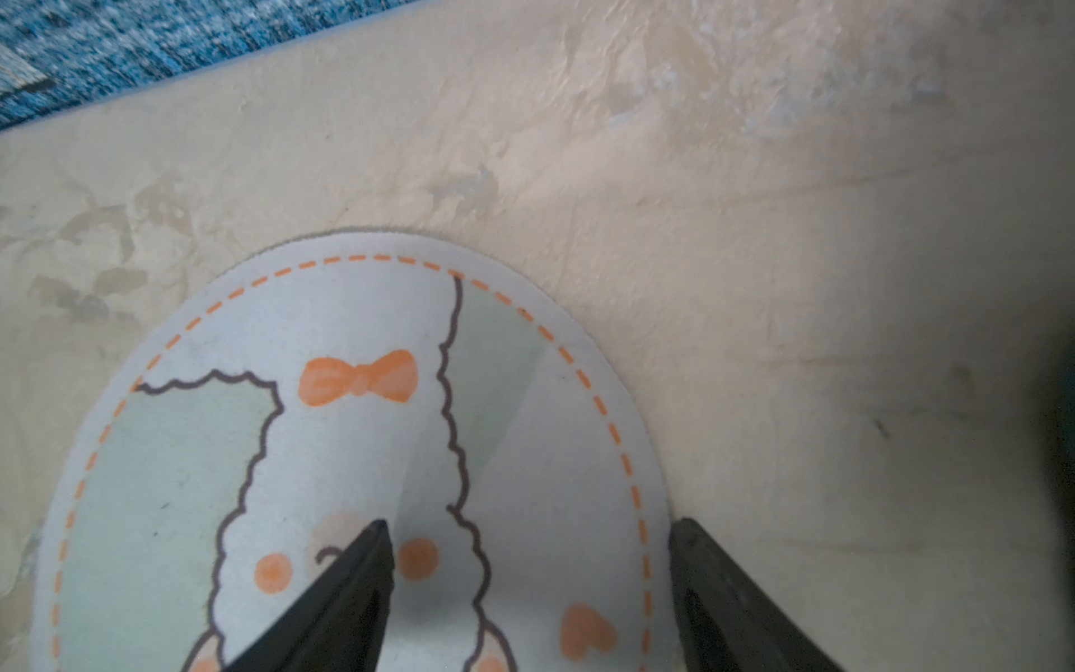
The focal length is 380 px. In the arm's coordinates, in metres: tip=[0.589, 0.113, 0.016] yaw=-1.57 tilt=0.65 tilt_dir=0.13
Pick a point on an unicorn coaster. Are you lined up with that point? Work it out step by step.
Unicorn coaster: pixel (367, 381)
Going straight down, the gripper lands at: (534, 544)
Error right in the image ≈ -0.048 m
Error up in the image ≈ 0.039 m
Image right, in the arm's axes = (cos(yaw), sin(yaw)) = (cos(-1.57), sin(-1.57)) = (0.001, -1.000)
Image up, in the arm's axes = (-sin(yaw), cos(yaw)) = (1.000, 0.001)
Move = error right × image right + error up × image up = -0.048 × (0.001, -1.000) + 0.039 × (1.000, 0.001) = (0.039, 0.048) m
New position = tip + move = (0.589, 0.113) + (0.039, 0.048) = (0.628, 0.161) m
Distance to move = √(0.039² + 0.048²) = 0.062 m
Lined up (within 0.02 m)? 0.062 ≥ 0.02, so no
